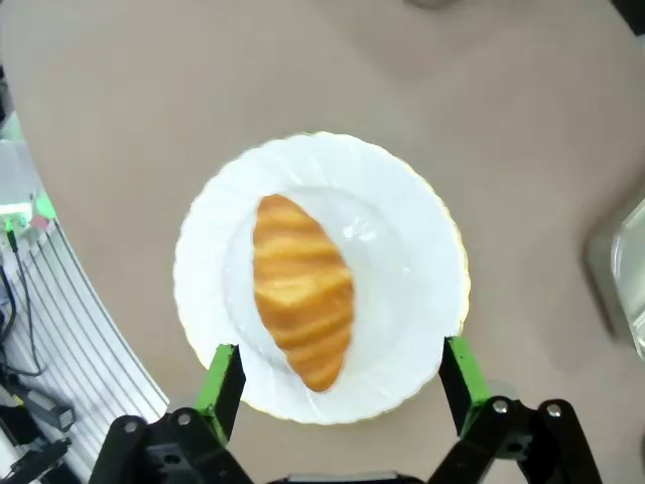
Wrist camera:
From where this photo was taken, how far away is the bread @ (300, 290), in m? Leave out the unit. 0.23
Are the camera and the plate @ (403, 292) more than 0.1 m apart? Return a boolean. True
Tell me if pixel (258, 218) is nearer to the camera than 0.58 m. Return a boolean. True
